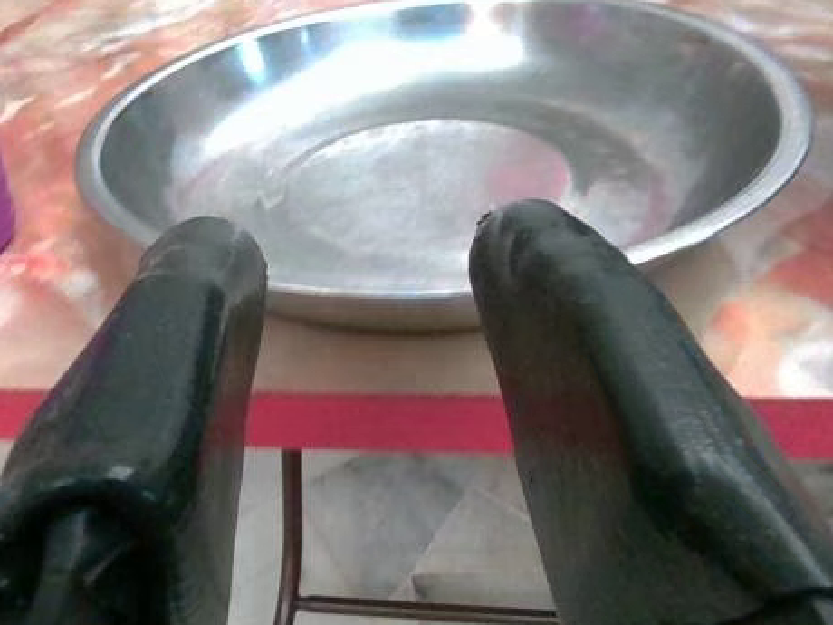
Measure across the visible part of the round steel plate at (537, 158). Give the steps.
Physical size ≈ 18.6 cm
Edges: (76, 176), (806, 149)
Size in pixels = √((806 − 76)² + (176 − 149)²) = 730 px
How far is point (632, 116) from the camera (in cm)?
23.3
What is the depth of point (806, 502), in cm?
6.5
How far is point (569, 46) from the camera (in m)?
0.253
